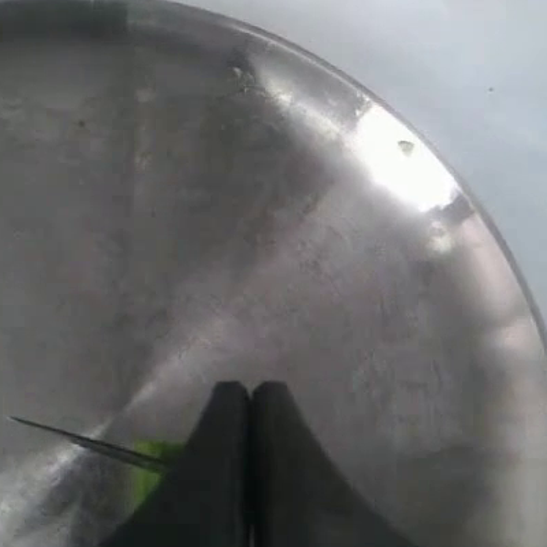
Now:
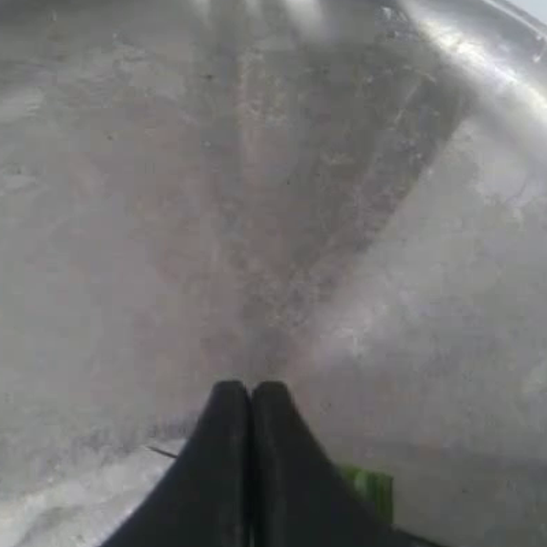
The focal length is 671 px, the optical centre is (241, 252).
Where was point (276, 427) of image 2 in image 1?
on the gripper
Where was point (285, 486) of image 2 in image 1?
on the gripper
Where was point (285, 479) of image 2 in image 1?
on the gripper
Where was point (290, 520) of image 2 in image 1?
on the gripper
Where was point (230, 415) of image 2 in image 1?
on the gripper
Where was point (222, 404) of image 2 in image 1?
on the gripper
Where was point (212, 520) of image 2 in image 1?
on the gripper
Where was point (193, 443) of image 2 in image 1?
on the gripper
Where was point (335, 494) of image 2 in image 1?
on the gripper
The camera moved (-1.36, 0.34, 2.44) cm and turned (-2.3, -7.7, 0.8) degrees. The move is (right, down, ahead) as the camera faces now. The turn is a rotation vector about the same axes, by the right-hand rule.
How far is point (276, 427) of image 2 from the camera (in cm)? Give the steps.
In image 1: it moves with the camera, so can't triangulate
Estimated depth ~ 9.7 cm
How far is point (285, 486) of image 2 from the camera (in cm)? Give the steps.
In image 1: it moves with the camera, so can't triangulate
Estimated depth ~ 8.2 cm
